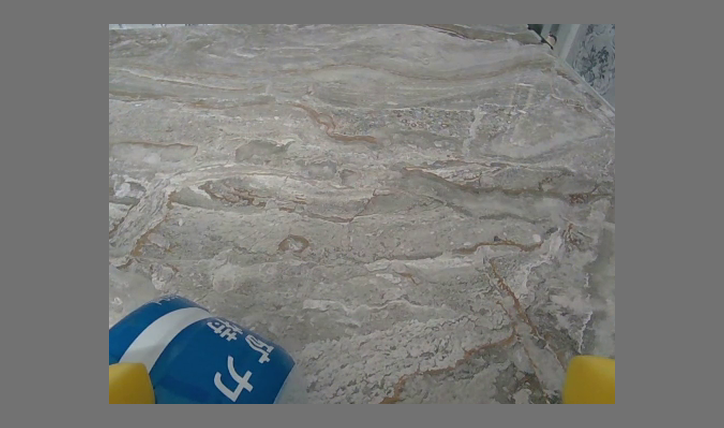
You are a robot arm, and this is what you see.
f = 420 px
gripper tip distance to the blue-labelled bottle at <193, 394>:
4.0 centimeters.
